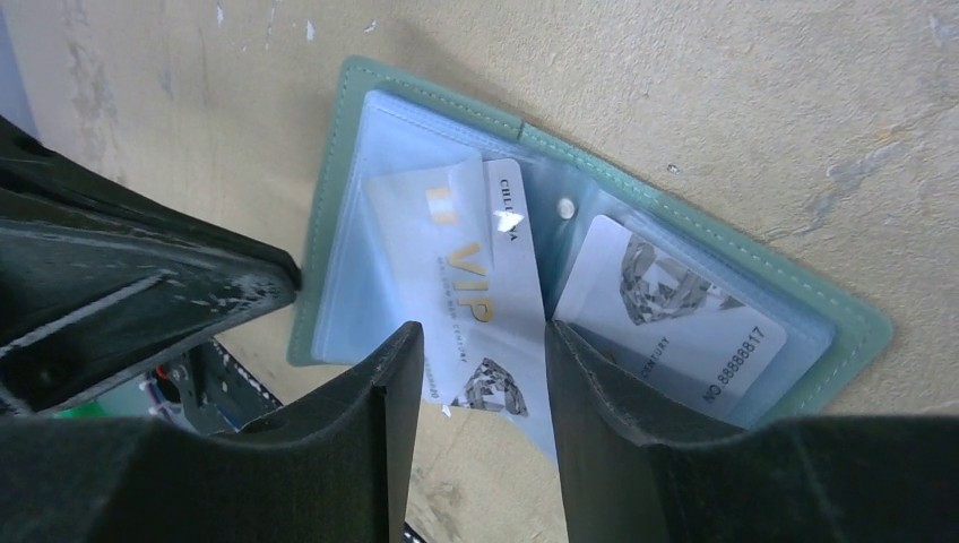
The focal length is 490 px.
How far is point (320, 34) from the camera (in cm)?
18.9
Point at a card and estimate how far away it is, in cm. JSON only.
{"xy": [661, 319], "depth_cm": 12.5}
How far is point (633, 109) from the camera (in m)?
0.124
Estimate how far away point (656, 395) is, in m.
0.089
